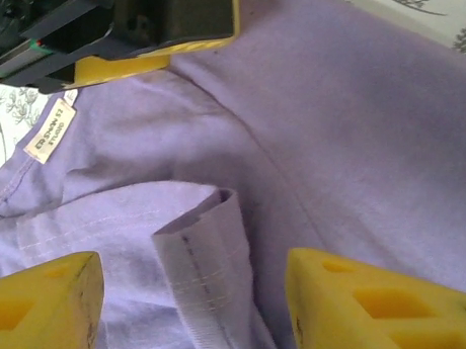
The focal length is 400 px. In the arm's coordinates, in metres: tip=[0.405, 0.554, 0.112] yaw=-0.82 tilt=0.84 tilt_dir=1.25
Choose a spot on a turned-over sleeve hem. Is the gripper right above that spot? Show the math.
Turned-over sleeve hem: at (202, 259)
Going straight down, the gripper lands at: (290, 249)
Error right in the picture ≈ -0.016 m
Error up in the picture ≈ -0.001 m
Picture right, in the arm's axes = (cos(yaw), sin(yaw)) = (cos(-0.82), sin(-0.82)) = (0.682, -0.731)
Picture up, in the arm's axes = (-sin(yaw), cos(yaw)) = (0.731, 0.682)
Move = error right × picture right + error up × picture up = -0.016 × (0.682, -0.731) + (-0.001) × (0.731, 0.682) = (-0.012, 0.011) m
Target = tip + move = (0.405, 0.554) + (-0.012, 0.011) = (0.393, 0.565) m
Length of the move = √((-0.012)² + 0.011²) = 0.016 m
Lined up (within 0.02 m)? 0.016 < 0.02, so yes
